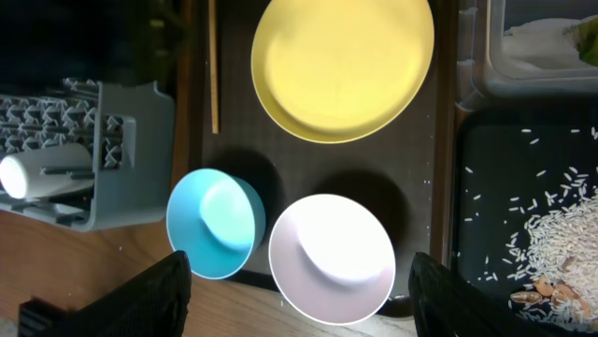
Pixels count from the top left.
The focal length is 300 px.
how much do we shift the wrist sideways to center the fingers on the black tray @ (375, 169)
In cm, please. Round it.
8 to the right
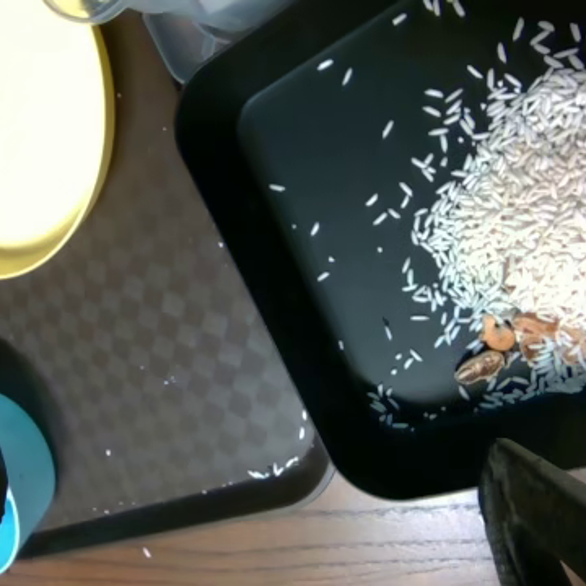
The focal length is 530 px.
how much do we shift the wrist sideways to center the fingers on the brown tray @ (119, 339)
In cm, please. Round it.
7 to the left
